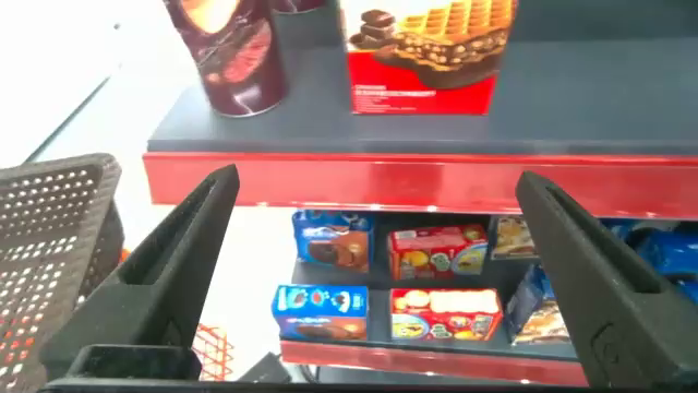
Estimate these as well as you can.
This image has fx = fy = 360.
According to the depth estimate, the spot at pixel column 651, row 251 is 50.2 cm from the camera.
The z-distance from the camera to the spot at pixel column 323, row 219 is 60.0 cm.
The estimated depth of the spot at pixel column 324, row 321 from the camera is 51.0 cm.
